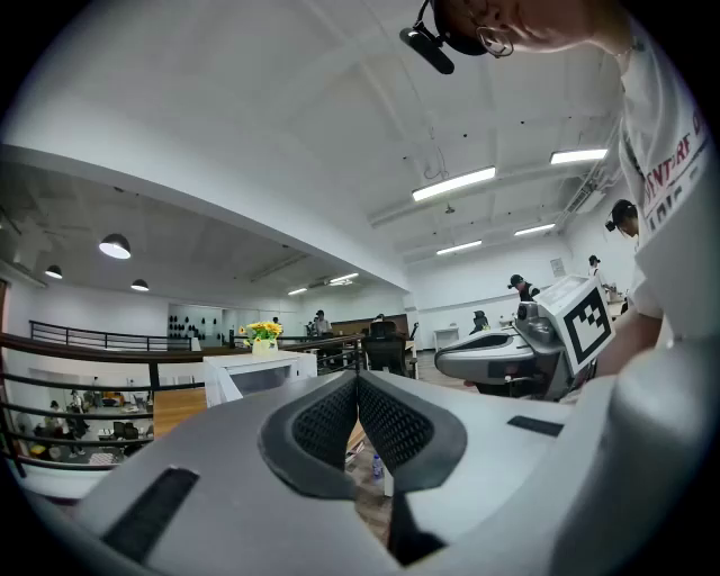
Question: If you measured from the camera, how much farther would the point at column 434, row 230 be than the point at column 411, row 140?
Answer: 7.0 ft farther.

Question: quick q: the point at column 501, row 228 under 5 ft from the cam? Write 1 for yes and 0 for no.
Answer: 0

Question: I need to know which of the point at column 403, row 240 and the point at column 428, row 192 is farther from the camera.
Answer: Farther: the point at column 403, row 240

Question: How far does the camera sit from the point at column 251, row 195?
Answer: Estimated at 4.9 ft.

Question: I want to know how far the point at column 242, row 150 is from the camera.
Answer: About 4.5 ft from the camera.

